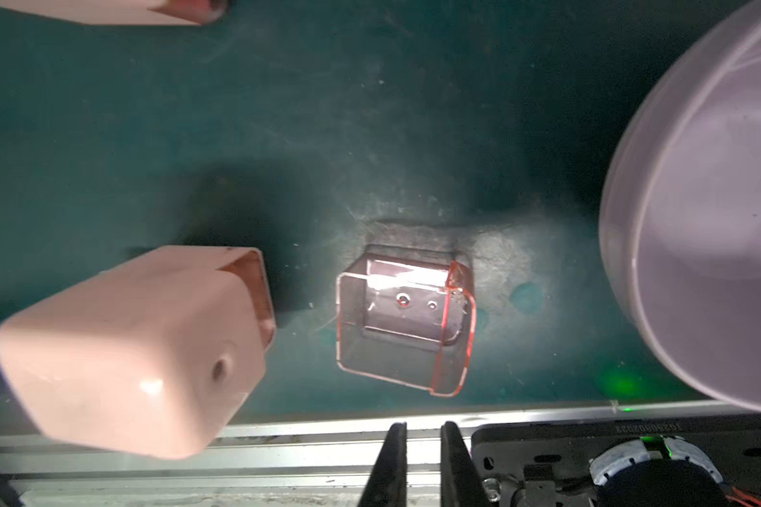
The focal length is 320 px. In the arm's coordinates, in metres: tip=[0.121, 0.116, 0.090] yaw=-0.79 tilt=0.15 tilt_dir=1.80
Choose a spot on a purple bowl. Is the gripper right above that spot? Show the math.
Purple bowl: at (745, 216)
Spot straight below the gripper: (433, 301)
Offset right in the image: about 0.128 m
Offset up in the image: about 0.049 m
Image right, in the arm's axes = (cos(yaw), sin(yaw)) = (cos(-0.79), sin(-0.79)) = (0.704, -0.710)
Image up, in the arm's axes = (-sin(yaw), cos(yaw)) = (0.710, 0.704)
Move = offset right * image right + offset up * image up = 0.128 * (0.704, -0.710) + 0.049 * (0.710, 0.704) = (0.125, -0.056) m
New position = tip + move = (0.121, 0.116) + (0.125, -0.056) = (0.246, 0.060) m
Length of the move = sqrt(0.125^2 + (-0.056)^2) = 0.137 m
Lined up (within 0.02 m)? 0.137 >= 0.02, so no
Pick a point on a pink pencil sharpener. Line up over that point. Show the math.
Pink pencil sharpener: at (136, 346)
Spot straight below the gripper: (433, 301)
Offset right in the image: about -0.093 m
Offset up in the image: about 0.019 m, ignoring height (the point only appears below the landing spot because of the viewpoint)
Image right, in the arm's axes = (cos(yaw), sin(yaw)) = (cos(-0.79), sin(-0.79)) = (0.704, -0.710)
Image up, in the arm's axes = (-sin(yaw), cos(yaw)) = (0.710, 0.704)
Move = offset right * image right + offset up * image up = -0.093 * (0.704, -0.710) + 0.019 * (0.710, 0.704) = (-0.052, 0.079) m
New position = tip + move = (0.121, 0.116) + (-0.052, 0.079) = (0.069, 0.195) m
Length of the move = sqrt((-0.052)^2 + 0.079^2) = 0.095 m
Lined up before moving (within 0.02 m)? 0.095 >= 0.02, so no
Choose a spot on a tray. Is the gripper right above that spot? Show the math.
Tray: at (405, 321)
Spot straight below the gripper: (433, 301)
Offset right in the image: about -0.015 m
Offset up in the image: about -0.013 m
Image right, in the arm's axes = (cos(yaw), sin(yaw)) = (cos(-0.79), sin(-0.79)) = (0.704, -0.710)
Image up, in the arm's axes = (-sin(yaw), cos(yaw)) = (0.710, 0.704)
Move = offset right * image right + offset up * image up = -0.015 * (0.704, -0.710) + (-0.013) * (0.710, 0.704) = (-0.020, 0.001) m
New position = tip + move = (0.121, 0.116) + (-0.020, 0.001) = (0.101, 0.117) m
Length of the move = sqrt((-0.020)^2 + 0.001^2) = 0.02002 m
Lined up (within 0.02 m)? 0.02002 >= 0.02, so no
